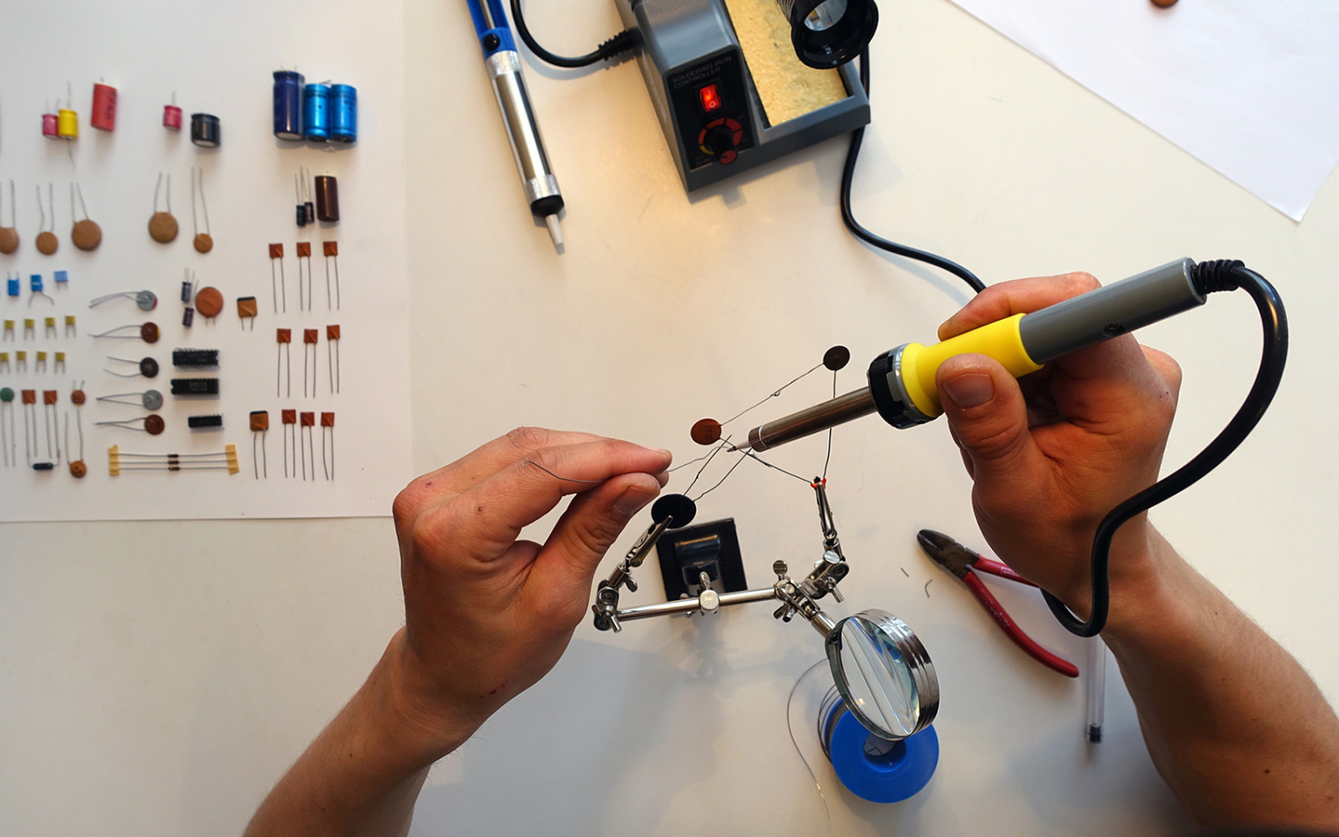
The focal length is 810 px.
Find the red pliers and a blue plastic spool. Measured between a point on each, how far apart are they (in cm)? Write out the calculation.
Red pliers: at (988, 602), depth ~ 36.1 cm
Blue plastic spool: at (877, 758), depth ~ 34.5 cm
Gap in the image plane ~ 8.3 cm
Depth gap = 36.1 - 34.5 = 1.6 cm
Total distance = sqrt(gap in the image plane**2 + depth gap**2) = sqrt(8.3**2 + 1.6**2) = 8.5 cm
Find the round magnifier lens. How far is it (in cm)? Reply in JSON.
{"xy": [883, 674], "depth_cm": 31.2}
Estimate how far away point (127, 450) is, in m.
0.416
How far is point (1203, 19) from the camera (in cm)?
39.0
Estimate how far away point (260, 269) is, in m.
0.410
